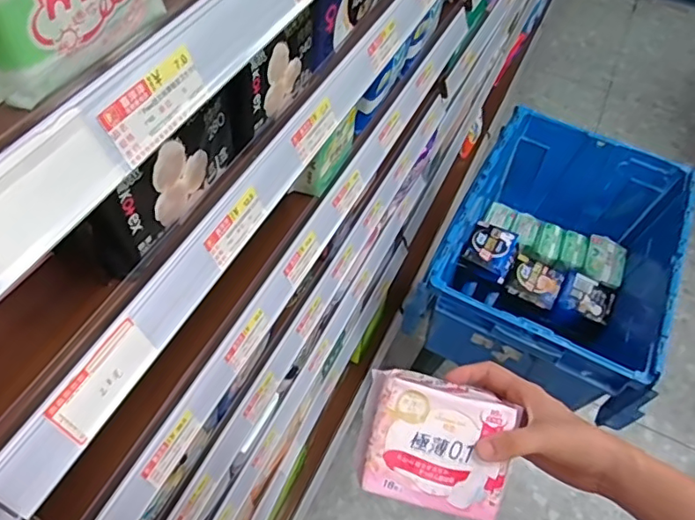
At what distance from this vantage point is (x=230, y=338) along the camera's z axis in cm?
53.1

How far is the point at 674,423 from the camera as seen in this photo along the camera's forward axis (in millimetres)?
1686

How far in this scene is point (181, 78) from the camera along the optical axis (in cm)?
27.4

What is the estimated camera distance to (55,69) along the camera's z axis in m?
0.221

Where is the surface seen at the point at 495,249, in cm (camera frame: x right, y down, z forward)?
(32.6, -2.4, 125.7)

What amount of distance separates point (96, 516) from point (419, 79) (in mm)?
668

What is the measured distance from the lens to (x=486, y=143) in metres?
2.176

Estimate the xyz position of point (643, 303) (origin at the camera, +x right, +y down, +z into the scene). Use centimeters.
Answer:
(63.1, 9.1, 123.7)

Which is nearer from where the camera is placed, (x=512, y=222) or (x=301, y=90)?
(x=301, y=90)

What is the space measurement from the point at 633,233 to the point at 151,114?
136.2 centimetres

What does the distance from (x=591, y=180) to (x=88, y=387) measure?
4.284 ft

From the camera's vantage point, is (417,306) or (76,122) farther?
(417,306)

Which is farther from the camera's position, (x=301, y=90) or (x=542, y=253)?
(x=542, y=253)

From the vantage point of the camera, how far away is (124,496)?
450 millimetres

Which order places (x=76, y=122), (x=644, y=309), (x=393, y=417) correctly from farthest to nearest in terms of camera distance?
(x=644, y=309), (x=393, y=417), (x=76, y=122)

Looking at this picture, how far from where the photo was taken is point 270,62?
15.35 inches

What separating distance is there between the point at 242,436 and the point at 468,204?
68.0 cm

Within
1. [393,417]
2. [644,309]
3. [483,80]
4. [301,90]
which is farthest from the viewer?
[483,80]

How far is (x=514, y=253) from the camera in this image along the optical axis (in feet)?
4.270

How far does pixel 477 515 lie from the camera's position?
1.673ft

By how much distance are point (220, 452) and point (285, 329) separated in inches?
6.70

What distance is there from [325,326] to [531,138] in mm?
758

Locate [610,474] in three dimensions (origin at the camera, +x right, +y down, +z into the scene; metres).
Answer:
(0.225, 0.185, 0.500)
